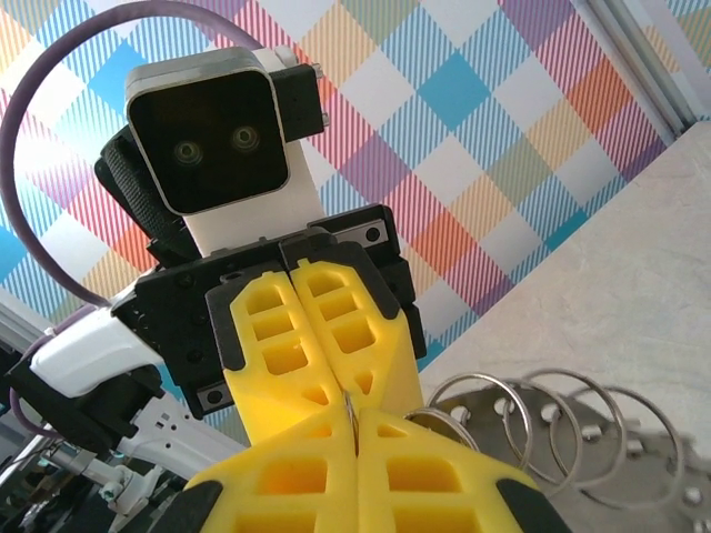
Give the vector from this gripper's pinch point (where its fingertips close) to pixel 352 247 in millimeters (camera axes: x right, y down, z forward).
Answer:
(-1, -42, 54)

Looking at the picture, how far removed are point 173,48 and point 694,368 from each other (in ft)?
2.492

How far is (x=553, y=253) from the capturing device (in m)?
0.712

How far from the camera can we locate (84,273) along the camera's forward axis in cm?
71.8

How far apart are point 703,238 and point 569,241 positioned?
0.650 feet

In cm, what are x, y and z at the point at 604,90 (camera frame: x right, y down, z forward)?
(42.0, -29.3, 71.4)

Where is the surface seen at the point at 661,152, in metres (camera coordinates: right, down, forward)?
(0.539, -0.200, 0.748)

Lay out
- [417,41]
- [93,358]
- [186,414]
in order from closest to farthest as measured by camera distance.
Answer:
[93,358], [186,414], [417,41]

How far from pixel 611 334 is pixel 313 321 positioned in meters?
0.515

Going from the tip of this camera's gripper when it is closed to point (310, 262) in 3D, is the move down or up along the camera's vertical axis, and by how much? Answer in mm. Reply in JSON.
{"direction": "up", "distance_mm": 37}

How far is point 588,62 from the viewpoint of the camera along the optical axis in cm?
69.8

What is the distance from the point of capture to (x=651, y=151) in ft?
2.478

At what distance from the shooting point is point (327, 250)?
146mm

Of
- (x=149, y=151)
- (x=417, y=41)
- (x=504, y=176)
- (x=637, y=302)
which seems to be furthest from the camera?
(x=504, y=176)

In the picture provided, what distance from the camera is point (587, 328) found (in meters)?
0.552

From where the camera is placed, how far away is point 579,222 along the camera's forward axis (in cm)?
77.8

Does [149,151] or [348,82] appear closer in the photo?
[149,151]

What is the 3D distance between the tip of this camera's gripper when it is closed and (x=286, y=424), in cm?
1.9

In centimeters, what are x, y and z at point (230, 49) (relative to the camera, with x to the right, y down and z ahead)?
(-3.8, -7.0, 13.8)

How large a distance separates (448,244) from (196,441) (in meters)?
0.502

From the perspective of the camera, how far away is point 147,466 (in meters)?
1.346

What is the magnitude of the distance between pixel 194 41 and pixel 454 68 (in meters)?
0.395

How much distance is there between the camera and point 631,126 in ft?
2.419

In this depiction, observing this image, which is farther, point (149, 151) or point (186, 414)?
point (186, 414)

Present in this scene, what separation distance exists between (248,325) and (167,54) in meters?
0.659

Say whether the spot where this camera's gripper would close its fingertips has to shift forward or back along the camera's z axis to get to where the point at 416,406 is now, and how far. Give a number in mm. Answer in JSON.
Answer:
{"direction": "forward", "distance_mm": 25}

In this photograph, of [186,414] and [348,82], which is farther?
[348,82]
